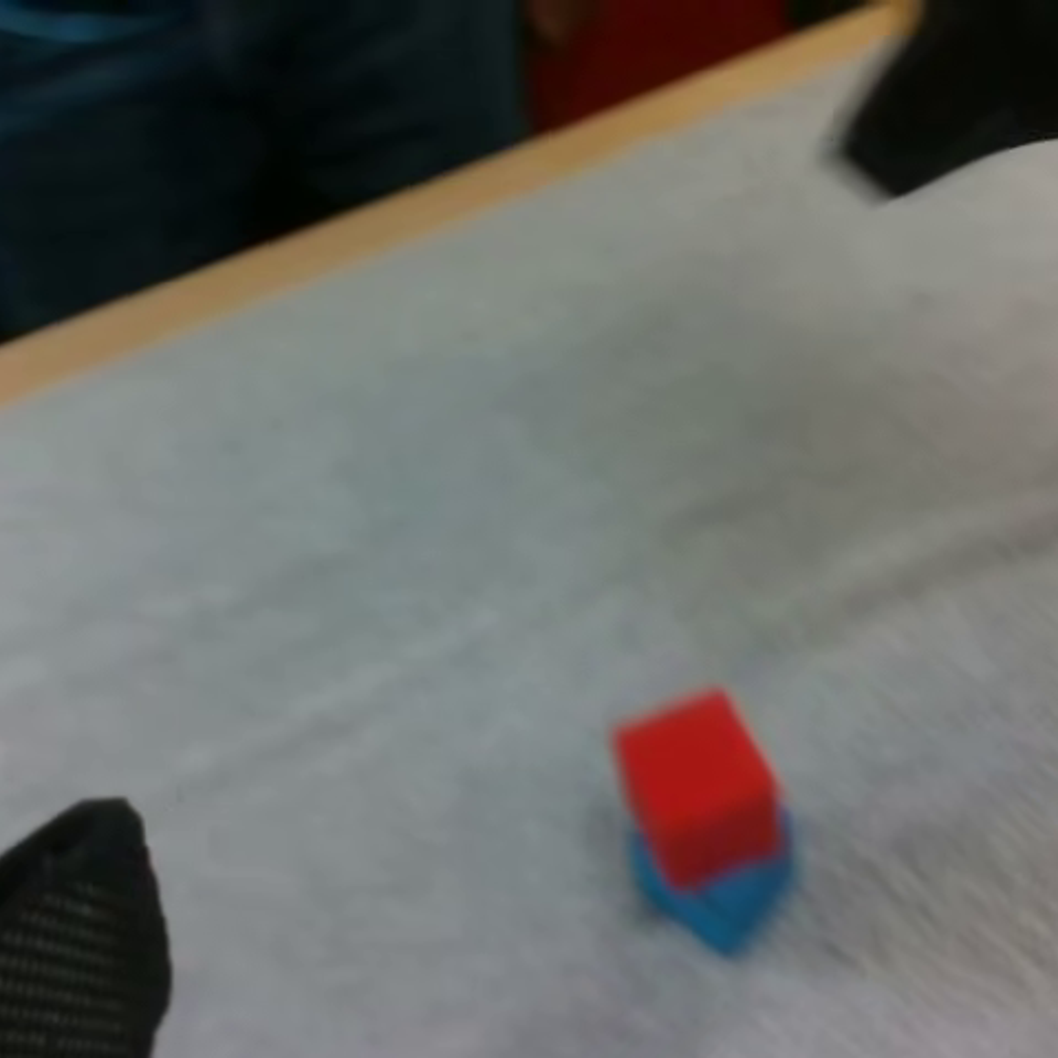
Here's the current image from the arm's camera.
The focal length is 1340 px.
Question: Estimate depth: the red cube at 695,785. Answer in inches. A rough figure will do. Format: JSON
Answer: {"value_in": 15}

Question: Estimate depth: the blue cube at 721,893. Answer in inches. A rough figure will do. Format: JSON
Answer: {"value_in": 16}

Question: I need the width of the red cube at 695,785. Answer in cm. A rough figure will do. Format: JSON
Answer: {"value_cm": 4}

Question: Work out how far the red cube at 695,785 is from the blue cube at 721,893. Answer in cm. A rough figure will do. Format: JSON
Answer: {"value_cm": 4}

